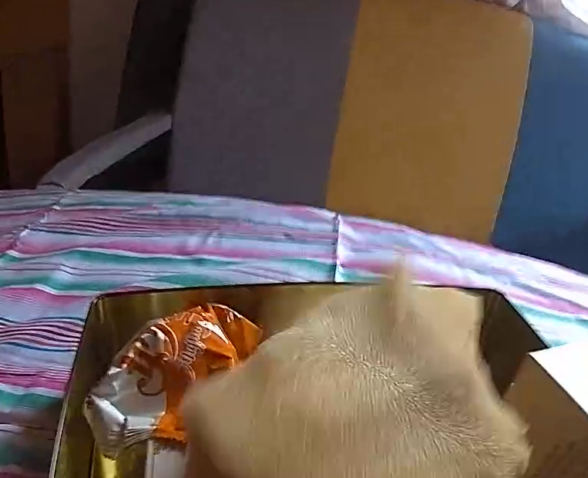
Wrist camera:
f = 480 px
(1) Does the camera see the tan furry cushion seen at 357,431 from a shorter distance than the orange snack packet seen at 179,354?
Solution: yes
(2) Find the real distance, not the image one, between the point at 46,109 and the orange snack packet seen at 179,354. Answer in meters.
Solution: 1.33 meters
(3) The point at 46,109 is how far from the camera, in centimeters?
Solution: 125 centimeters
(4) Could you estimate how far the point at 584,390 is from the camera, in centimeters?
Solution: 15 centimeters
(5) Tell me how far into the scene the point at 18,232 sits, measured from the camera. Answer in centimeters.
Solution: 46 centimeters
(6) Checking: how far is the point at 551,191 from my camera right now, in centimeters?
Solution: 93 centimeters
